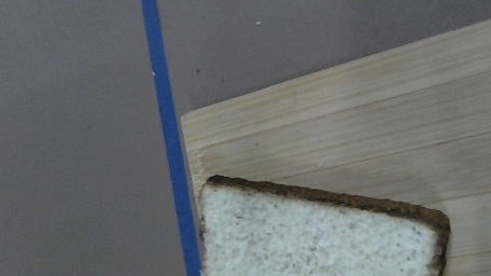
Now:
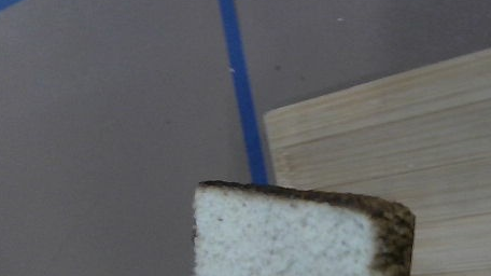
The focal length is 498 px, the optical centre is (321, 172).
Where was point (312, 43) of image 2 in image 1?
[230, 46]
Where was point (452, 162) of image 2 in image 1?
[360, 159]
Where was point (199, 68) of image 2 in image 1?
[121, 72]
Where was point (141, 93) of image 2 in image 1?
[64, 97]
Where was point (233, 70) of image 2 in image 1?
[154, 74]
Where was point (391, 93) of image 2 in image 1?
[302, 92]
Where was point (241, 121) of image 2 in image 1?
[162, 124]
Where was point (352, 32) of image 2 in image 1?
[268, 36]
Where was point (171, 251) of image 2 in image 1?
[91, 259]
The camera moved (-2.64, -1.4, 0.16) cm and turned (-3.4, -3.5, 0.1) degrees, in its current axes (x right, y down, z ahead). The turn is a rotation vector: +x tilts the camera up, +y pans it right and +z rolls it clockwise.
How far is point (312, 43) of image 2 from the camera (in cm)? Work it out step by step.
In image 1: (230, 46)
Lens distortion: small
Corrected for the turn = (230, 46) rotated by (3.4, 3.5, -0.1) degrees = (260, 16)
Shift in x = 260 − 312 = -52 px
Pixels from centre = 260 − 321 = -61 px
Depth = (focal length × move right − pixels from centre × move ahead) / shift = (498 × (-2.64) − (-61) × 0.16) / (-52) = (-1314.72 − (-9.76)) / (-52) = -1304.96 / (-52) = 25.1 cm
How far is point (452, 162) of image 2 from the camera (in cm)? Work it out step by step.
In image 1: (360, 159)
Lens distortion: small
Corrected for the turn = (360, 159) rotated by (3.4, 3.5, -0.1) degrees = (391, 129)
Shift in x = 391 − 452 = -61 px
Pixels from centre = 391 − 321 = 70 px
Depth = (focal length × move right − pixels from centre × move ahead) / shift = (498 × (-2.64) − 70 × 0.16) / (-61) = (-1314.72 − 11.2) / (-61) = -1325.92 / (-61) = 21.7 cm
